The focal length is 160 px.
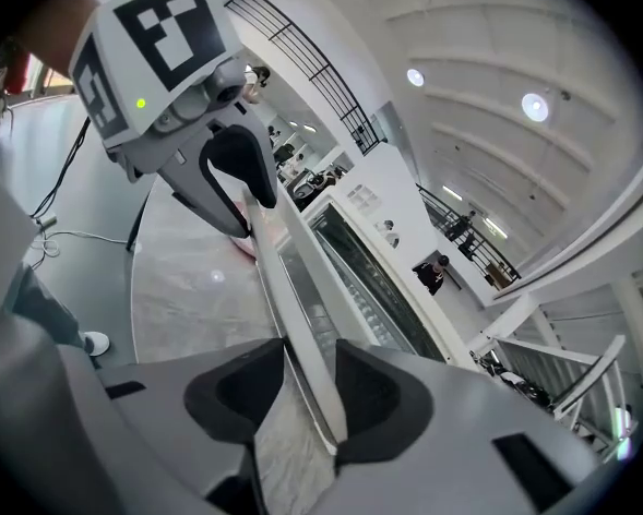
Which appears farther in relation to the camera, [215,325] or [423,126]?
[423,126]

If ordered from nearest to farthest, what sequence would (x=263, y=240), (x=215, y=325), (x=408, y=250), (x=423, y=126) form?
(x=263, y=240), (x=215, y=325), (x=408, y=250), (x=423, y=126)

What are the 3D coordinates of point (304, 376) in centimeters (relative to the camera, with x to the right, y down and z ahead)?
(-1.1, 8.2, 9.8)

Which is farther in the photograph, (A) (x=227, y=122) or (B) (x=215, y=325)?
(B) (x=215, y=325)

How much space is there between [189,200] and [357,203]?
4799 millimetres

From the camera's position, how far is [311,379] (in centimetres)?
9.6

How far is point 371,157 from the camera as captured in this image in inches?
180.60

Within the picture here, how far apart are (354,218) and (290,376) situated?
30.3 cm

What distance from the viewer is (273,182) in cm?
16.2

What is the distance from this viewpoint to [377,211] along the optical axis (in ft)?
13.691

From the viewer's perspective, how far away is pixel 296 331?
0.109 m

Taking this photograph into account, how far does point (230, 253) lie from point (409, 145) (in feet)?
23.787

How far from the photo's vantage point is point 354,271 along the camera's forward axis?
27.5 cm

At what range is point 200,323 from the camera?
0.205 metres

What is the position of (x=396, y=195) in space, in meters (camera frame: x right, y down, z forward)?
(1.955, -1.589, 3.962)

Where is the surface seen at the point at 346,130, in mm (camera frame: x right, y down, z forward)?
(826, -3966, 4420)

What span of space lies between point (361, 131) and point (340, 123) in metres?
0.877

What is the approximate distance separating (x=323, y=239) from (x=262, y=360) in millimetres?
270

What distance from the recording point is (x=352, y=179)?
4772 mm

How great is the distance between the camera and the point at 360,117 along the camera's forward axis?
4345 mm

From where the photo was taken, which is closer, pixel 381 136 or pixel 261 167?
pixel 261 167

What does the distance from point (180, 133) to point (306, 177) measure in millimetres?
5104

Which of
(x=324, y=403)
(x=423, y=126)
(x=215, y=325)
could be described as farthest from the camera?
(x=423, y=126)
